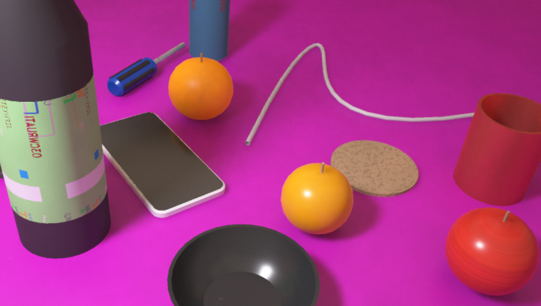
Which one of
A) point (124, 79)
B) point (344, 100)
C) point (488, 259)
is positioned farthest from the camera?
point (344, 100)

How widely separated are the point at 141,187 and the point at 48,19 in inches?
8.25

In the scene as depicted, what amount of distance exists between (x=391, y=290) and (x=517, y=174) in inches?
7.18

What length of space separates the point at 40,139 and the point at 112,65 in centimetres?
35.6

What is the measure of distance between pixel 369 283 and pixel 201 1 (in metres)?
0.415

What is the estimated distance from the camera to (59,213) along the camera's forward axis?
43.1 cm

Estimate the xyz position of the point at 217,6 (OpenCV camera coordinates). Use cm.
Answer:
(-6.6, -18.5, 70.5)

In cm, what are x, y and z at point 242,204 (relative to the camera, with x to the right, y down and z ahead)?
(-2.6, 4.9, 53.0)

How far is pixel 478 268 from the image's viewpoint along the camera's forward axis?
432mm

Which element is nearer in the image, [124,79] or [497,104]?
[497,104]

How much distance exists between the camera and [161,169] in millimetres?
550

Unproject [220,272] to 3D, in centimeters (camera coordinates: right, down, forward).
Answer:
(-4.1, 9.7, 45.3)

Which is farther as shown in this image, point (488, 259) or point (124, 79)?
point (124, 79)

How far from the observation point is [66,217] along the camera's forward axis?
43.6cm

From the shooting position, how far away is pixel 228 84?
616 millimetres

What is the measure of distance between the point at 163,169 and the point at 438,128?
33.2 centimetres

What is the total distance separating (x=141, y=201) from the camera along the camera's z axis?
0.520 metres

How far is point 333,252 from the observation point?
0.490m

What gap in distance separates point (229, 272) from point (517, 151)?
0.289 metres

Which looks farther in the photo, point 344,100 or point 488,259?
point 344,100

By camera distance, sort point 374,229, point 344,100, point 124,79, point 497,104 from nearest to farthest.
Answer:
point 374,229
point 497,104
point 124,79
point 344,100

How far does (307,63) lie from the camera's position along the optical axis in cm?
77.7

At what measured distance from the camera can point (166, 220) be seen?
504 mm
